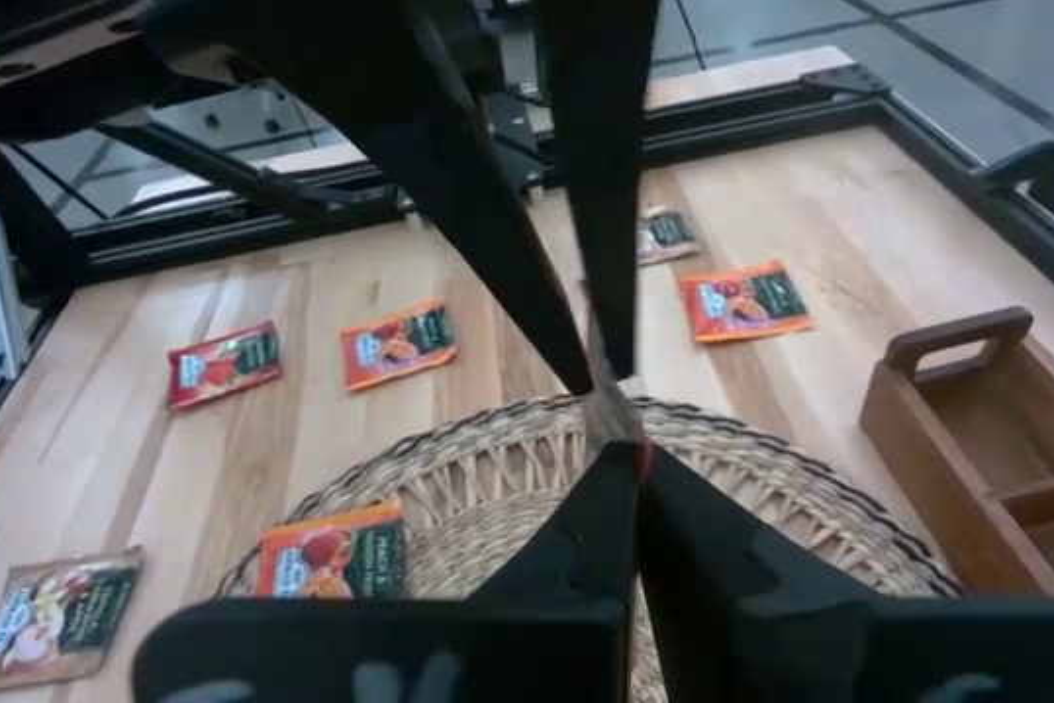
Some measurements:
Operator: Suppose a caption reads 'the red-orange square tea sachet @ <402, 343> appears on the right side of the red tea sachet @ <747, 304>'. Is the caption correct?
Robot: no
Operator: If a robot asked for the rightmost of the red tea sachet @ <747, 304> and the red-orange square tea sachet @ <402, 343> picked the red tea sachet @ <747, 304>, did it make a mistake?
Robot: no
